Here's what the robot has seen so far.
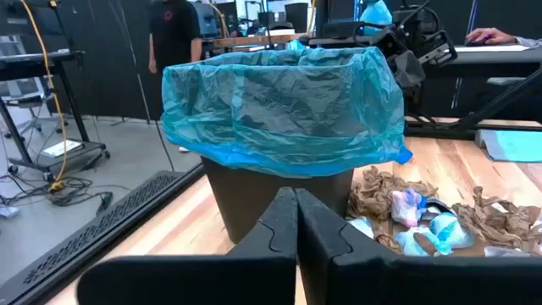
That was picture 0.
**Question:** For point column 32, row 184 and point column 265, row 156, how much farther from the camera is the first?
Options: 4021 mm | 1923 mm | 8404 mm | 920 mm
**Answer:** 1923 mm

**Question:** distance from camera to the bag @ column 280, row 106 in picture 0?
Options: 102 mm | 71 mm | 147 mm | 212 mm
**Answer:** 212 mm

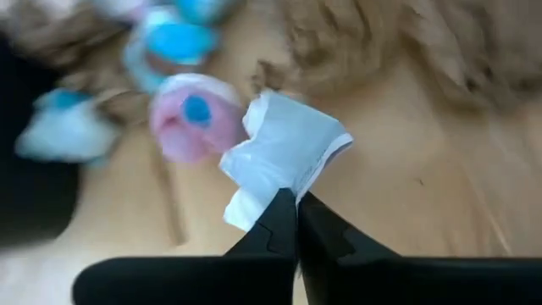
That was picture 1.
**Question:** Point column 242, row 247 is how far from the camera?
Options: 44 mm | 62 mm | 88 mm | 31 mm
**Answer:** 62 mm

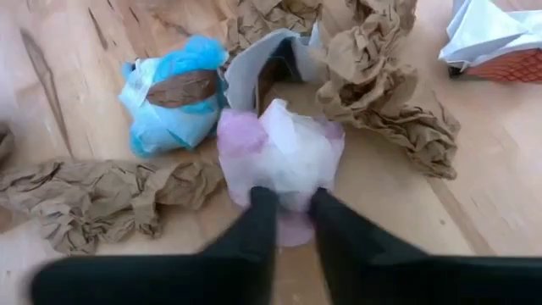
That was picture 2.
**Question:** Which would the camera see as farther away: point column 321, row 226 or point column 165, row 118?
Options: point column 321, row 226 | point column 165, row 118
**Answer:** point column 165, row 118

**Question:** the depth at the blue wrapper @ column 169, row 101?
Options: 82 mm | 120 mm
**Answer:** 120 mm

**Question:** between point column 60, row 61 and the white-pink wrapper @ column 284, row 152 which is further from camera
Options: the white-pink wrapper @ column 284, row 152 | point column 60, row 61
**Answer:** point column 60, row 61

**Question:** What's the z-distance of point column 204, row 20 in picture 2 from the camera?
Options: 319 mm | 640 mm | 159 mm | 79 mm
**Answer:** 159 mm

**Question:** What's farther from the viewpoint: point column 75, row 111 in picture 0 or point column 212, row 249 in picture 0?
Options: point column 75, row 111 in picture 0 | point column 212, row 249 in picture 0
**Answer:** point column 75, row 111 in picture 0

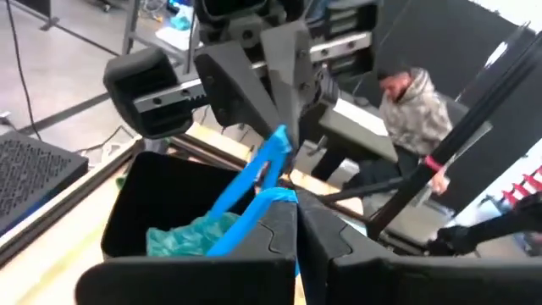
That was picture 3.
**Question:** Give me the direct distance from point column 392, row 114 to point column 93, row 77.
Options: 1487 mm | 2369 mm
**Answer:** 2369 mm

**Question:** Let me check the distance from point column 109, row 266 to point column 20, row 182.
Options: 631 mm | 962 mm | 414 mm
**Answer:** 962 mm

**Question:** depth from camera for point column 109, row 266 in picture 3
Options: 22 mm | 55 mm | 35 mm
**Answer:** 35 mm

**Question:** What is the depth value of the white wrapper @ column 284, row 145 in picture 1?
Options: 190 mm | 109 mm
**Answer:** 109 mm

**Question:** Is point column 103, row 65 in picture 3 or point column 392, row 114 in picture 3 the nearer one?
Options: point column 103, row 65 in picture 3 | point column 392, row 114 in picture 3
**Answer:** point column 392, row 114 in picture 3

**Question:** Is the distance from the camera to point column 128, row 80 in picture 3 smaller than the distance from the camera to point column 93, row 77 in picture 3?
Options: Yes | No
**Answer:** Yes

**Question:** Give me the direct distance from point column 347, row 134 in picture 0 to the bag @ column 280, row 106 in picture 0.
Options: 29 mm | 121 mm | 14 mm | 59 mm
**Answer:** 59 mm

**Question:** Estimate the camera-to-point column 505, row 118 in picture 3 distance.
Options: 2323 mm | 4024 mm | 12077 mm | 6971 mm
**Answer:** 2323 mm

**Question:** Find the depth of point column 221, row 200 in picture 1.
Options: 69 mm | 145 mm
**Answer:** 145 mm

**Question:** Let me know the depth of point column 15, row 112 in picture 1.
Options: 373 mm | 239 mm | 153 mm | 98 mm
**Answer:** 153 mm

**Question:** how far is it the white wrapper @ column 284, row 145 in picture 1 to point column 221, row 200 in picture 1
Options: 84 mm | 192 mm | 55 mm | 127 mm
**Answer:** 55 mm

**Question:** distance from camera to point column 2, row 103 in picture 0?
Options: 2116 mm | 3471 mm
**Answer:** 2116 mm

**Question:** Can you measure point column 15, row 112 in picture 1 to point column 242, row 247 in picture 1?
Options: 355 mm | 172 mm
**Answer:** 172 mm

